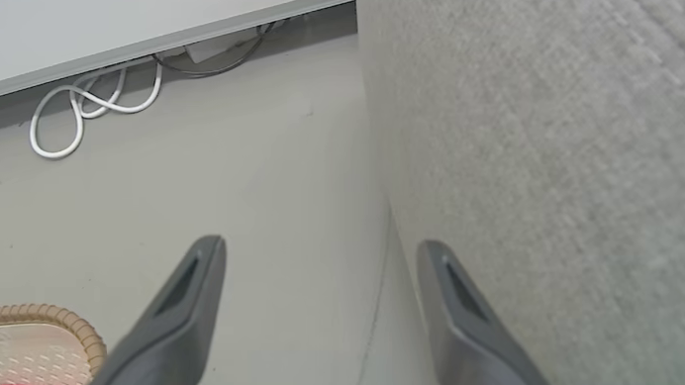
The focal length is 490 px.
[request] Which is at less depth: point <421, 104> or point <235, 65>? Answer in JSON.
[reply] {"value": "point <421, 104>"}
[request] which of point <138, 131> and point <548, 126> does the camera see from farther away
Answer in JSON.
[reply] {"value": "point <138, 131>"}
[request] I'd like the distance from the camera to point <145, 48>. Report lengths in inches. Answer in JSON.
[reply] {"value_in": 24.9}
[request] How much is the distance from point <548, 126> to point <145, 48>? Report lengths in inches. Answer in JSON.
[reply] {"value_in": 24.5}
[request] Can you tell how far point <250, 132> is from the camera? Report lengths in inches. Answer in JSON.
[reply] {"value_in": 23.6}
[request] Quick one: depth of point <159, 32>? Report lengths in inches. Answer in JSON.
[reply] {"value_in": 24.4}
